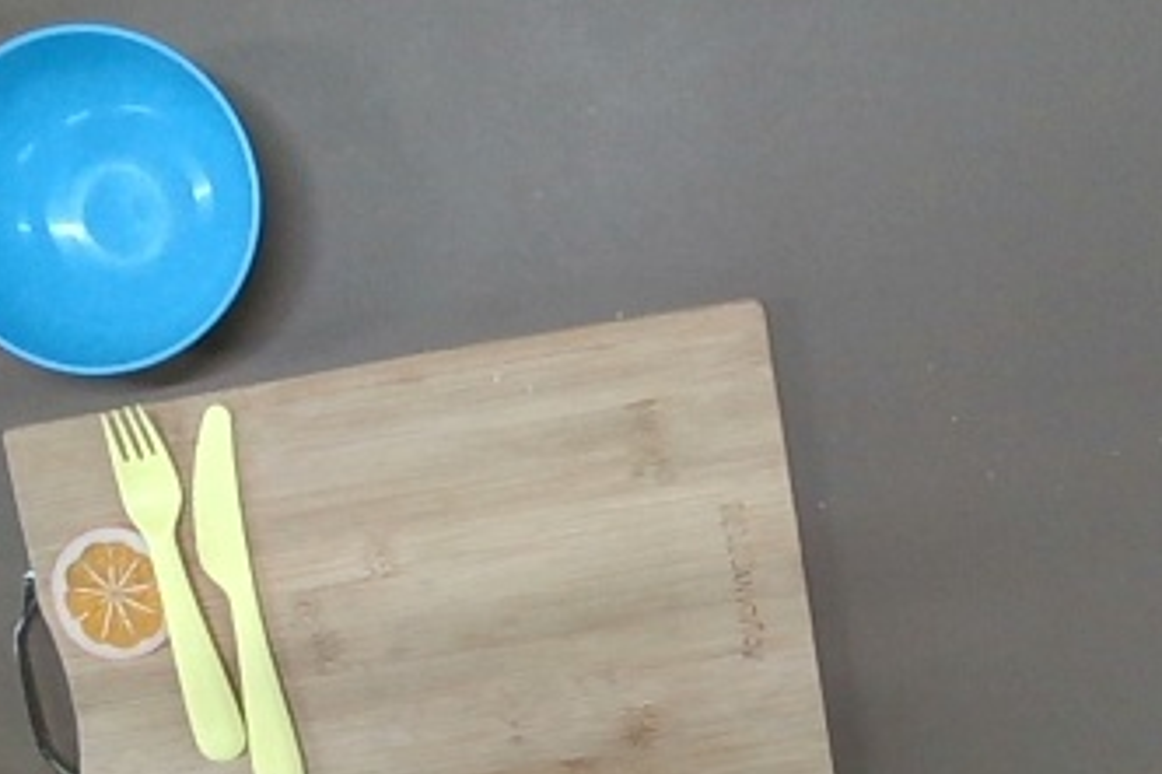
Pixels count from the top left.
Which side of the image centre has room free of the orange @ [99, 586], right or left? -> right
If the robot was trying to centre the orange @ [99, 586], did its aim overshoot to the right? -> yes
